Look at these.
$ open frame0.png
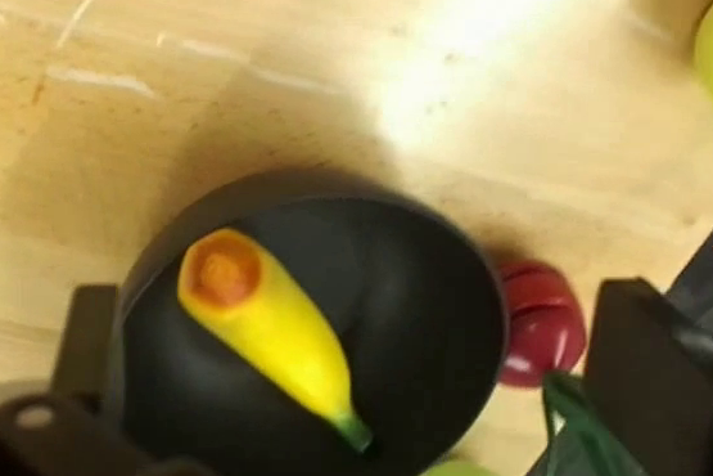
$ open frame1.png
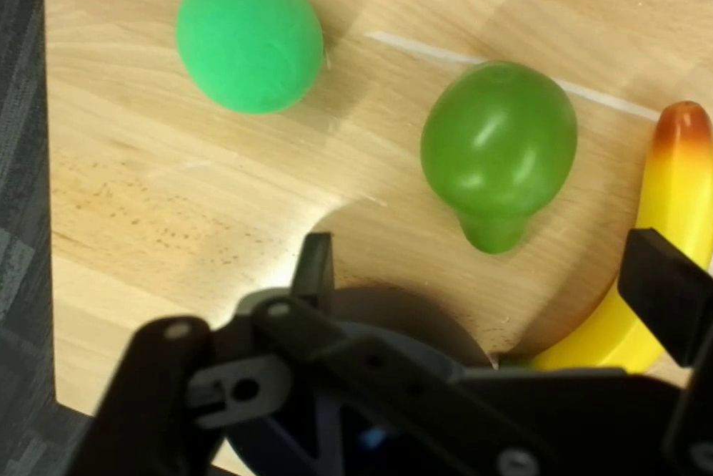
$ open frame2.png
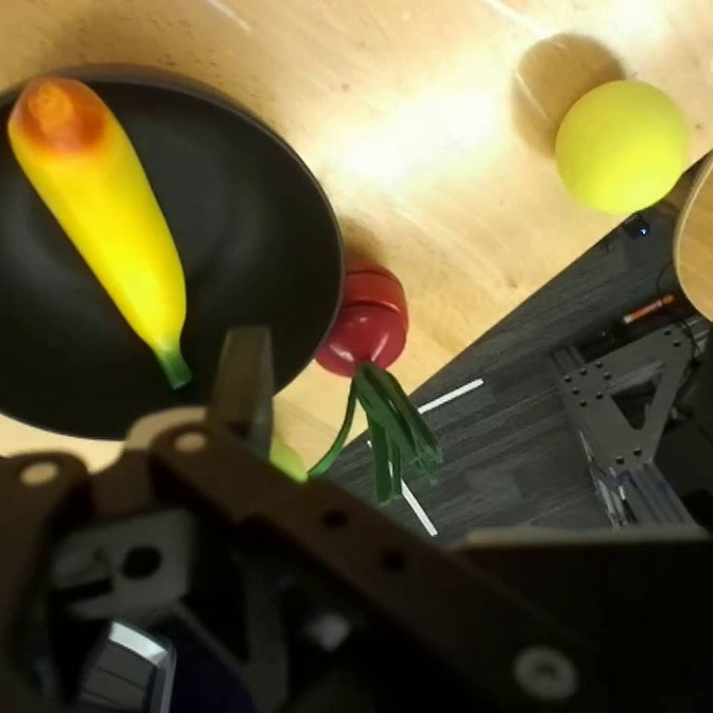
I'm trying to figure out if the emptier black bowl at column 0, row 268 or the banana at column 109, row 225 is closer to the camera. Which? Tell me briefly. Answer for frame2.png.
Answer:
The banana sits closer.
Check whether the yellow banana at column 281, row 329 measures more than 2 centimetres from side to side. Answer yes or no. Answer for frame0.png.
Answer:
Yes.
